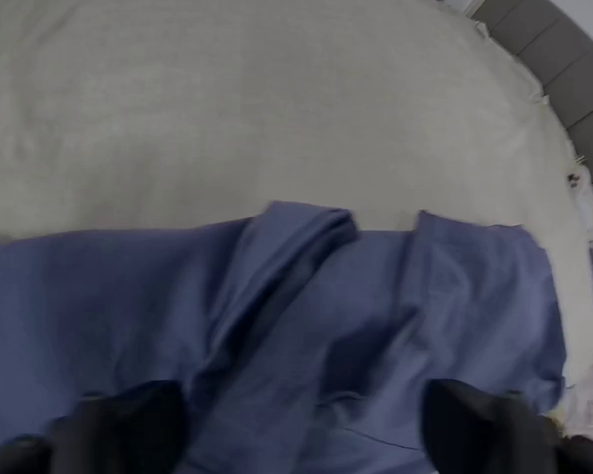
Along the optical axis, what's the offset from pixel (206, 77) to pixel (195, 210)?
Depth difference is -3.1 centimeters.

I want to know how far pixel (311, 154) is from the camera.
I'd say 17.0 centimeters.

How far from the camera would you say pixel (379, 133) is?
Somewhere near 20.2 centimeters.

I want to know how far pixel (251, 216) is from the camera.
Looks like 14.1 centimeters.

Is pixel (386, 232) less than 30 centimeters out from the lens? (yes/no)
Yes.

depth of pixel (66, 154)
11.3 centimeters, roughly.

